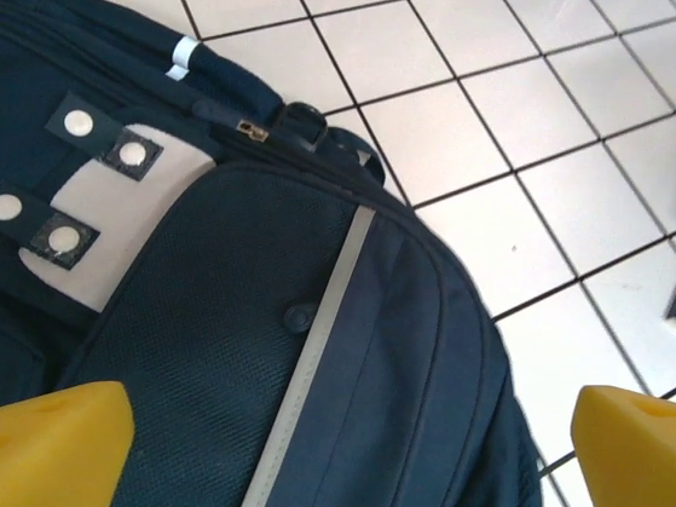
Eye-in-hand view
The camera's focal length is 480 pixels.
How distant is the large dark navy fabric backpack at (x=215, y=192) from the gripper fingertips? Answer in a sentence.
The gap between the jaw tips and the large dark navy fabric backpack at (x=215, y=192) is about 18.7 cm.
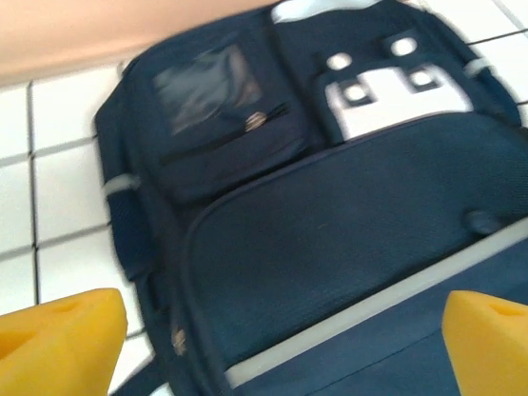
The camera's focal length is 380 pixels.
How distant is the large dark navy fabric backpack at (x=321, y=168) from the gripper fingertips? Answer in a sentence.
The gap between the jaw tips and the large dark navy fabric backpack at (x=321, y=168) is about 16.5 cm.
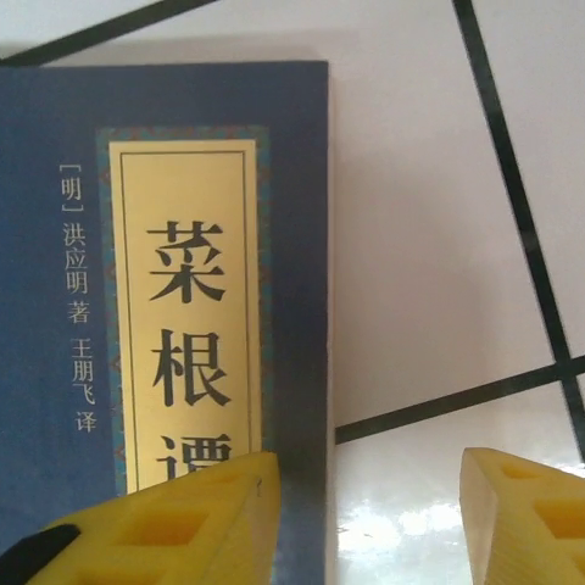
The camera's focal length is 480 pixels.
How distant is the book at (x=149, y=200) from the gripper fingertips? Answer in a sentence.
The gap between the jaw tips and the book at (x=149, y=200) is about 6.9 cm.
